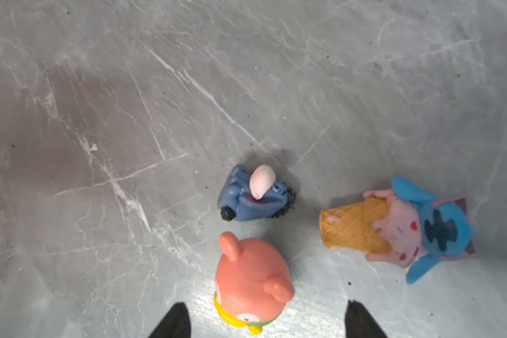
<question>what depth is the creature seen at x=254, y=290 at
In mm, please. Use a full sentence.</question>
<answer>The creature seen at x=254, y=290 appears at a camera distance of 145 mm.</answer>
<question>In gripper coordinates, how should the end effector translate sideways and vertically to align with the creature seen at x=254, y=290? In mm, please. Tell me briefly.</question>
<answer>You'd move 4 mm to the left and 36 mm down.</answer>
